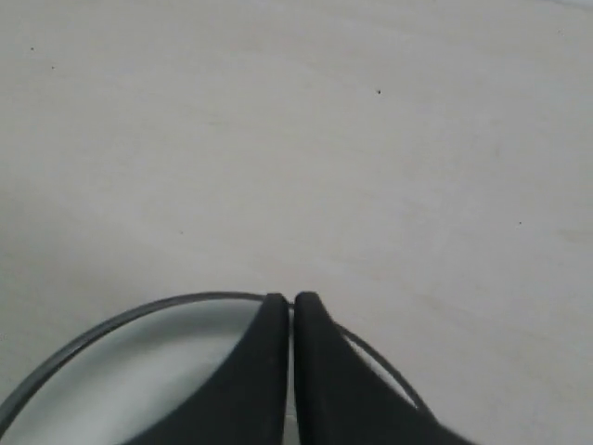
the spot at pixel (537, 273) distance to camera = 21.8 cm
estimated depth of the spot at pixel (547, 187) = 23.9 cm
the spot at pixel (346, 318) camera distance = 21.3 cm
